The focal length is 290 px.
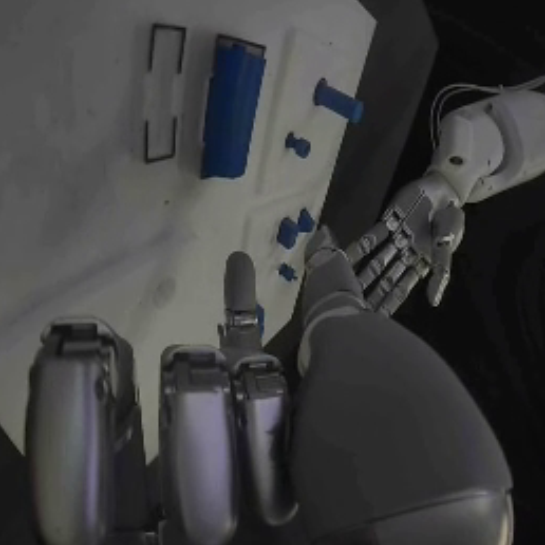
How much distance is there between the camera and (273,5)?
0.17 metres

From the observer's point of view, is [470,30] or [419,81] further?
[470,30]

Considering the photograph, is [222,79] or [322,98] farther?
[322,98]

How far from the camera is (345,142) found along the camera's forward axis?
1.185ft

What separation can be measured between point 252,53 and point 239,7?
3.2 centimetres

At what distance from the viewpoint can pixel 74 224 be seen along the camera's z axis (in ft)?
0.42

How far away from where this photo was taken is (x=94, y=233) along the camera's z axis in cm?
14.1

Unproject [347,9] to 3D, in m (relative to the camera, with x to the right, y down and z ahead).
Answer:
(0.065, -0.204, 0.228)

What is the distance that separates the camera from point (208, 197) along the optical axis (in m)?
0.20

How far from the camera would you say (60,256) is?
0.13 metres

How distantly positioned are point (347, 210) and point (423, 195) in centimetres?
18.2

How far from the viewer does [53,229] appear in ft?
0.39

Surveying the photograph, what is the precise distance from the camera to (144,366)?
0.20 metres

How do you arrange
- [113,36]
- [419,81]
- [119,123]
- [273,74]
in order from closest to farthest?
[113,36], [119,123], [273,74], [419,81]

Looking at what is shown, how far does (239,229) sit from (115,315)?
12.5cm

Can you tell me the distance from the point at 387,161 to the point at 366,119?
0.22 m

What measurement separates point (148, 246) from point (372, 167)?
449 millimetres

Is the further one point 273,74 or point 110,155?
point 273,74

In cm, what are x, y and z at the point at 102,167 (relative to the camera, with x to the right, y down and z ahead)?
(-8.7, -4.4, 13.1)

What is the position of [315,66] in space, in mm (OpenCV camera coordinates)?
(35, -147, 230)

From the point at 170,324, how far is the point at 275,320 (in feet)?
0.75

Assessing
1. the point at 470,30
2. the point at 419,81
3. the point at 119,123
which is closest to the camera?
the point at 119,123

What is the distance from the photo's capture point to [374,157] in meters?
0.50
